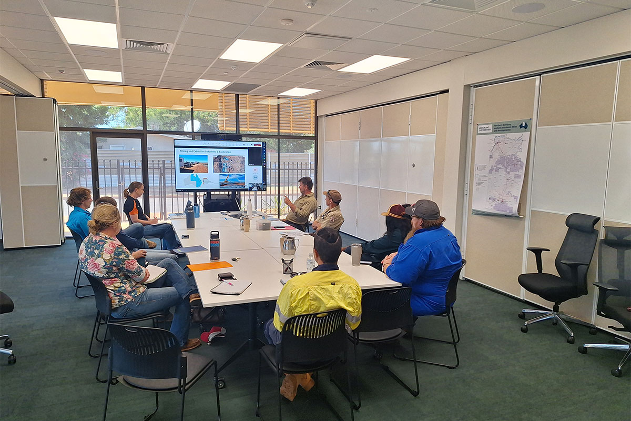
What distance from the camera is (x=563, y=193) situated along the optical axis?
4102mm

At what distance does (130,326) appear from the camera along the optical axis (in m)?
1.94

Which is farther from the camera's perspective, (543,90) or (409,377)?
(543,90)

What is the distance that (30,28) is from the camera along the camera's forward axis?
4.20 meters

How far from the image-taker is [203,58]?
5.45 meters

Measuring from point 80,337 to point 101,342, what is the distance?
11.0 inches

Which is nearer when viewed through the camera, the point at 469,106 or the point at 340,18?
the point at 340,18

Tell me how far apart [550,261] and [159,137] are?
283 inches

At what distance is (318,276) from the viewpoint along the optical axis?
224cm

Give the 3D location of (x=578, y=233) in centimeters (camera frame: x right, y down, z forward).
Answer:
(256, 23, 382)

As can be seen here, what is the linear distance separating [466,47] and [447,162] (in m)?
1.50

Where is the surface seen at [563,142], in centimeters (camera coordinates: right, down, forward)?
(259, -70, 408)

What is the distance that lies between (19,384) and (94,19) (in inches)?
131

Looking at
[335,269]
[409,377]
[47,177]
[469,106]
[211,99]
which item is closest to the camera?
[335,269]

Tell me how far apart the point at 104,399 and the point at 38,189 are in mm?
5638

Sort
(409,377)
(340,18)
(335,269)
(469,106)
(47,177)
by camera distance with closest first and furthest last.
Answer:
1. (335,269)
2. (409,377)
3. (340,18)
4. (469,106)
5. (47,177)

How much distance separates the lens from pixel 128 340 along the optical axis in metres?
2.03

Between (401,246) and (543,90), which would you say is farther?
(543,90)

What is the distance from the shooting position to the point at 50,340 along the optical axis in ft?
11.6

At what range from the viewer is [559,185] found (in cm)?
414

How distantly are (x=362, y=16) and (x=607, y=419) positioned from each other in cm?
376

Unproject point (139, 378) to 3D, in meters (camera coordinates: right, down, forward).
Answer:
(-0.95, 0.90, 2.10)

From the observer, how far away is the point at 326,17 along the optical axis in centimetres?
385
